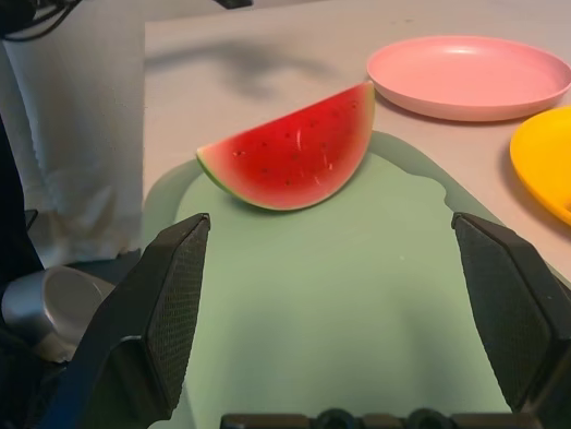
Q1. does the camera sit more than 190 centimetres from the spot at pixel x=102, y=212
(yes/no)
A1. no

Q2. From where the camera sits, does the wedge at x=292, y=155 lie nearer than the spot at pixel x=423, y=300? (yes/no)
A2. no

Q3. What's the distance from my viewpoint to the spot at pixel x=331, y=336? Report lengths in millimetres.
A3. That's 203 millimetres.

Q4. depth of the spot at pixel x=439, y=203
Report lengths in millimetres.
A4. Depth: 272 millimetres.

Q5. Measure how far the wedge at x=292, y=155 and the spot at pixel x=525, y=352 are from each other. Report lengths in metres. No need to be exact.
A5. My estimate is 0.19 metres.

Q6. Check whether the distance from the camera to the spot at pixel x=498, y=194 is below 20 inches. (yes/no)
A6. yes

